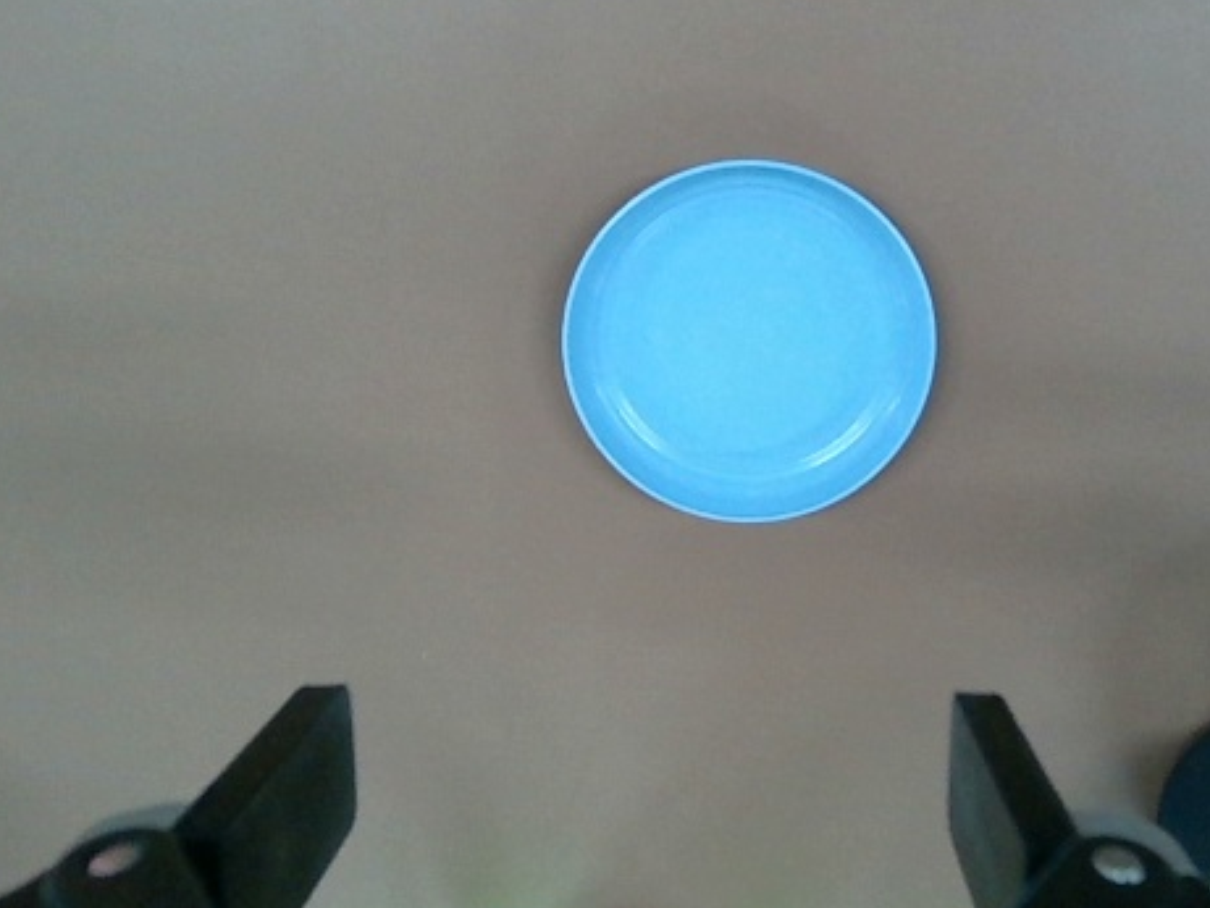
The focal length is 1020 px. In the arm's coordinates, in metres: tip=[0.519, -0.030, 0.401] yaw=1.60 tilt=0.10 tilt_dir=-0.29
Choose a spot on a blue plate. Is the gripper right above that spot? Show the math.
Blue plate: pixel (749, 316)
Going straight down, the gripper lands at: (723, 301)
Gap right in the picture ≈ 0.014 m
Gap up in the picture ≈ -0.008 m
Picture right, in the arm's axes = (cos(yaw), sin(yaw)) = (cos(1.60), sin(1.60)) = (-0.029, 1.000)
Picture up, in the arm's axes = (-sin(yaw), cos(yaw)) = (-1.000, -0.029)
Move = gap right · picture right + gap up · picture up = 0.014 · (-0.029, 1.000) + (-0.008) · (-1.000, -0.029) = (0.008, 0.014) m
New position = tip + move = (0.519, -0.030) + (0.008, 0.014) = (0.527, -0.016) m
Length of the move = √(0.008² + 0.014²) = 0.016 m
Lined up (within 0.02 m)? 0.016 < 0.02, so yes
